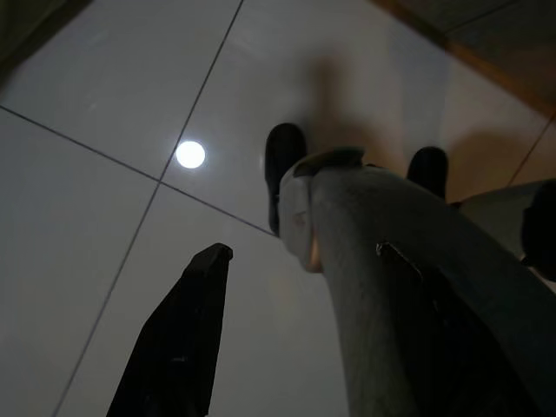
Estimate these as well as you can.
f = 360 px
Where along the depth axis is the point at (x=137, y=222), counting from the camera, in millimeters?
Roughly 632mm from the viewpoint.

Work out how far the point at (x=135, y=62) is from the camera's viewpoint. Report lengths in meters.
The depth is 0.580m.

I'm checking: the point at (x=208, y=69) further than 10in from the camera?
Yes

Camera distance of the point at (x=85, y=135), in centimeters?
About 59.5cm.

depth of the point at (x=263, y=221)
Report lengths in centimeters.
That's 65.6cm.

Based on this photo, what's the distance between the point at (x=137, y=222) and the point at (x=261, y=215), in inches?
approx 8.7in

